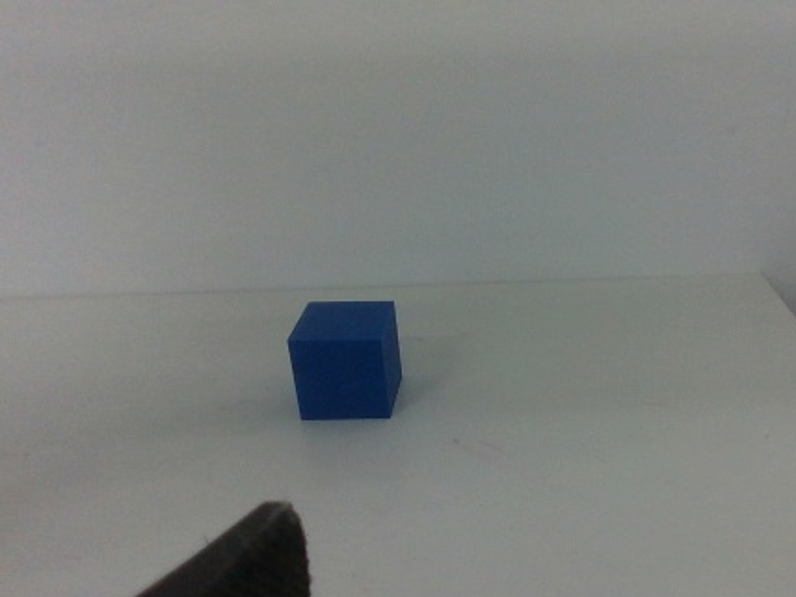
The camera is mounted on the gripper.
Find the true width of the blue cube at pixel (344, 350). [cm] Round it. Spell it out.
six centimetres
